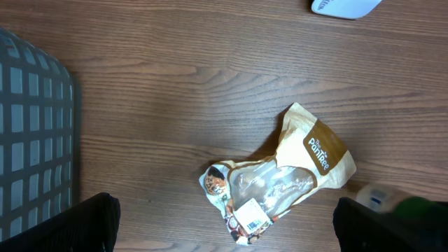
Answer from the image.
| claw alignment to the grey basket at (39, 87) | 7.7 inches left, then 0.2 inches up |
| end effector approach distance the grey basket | 6.3 inches |
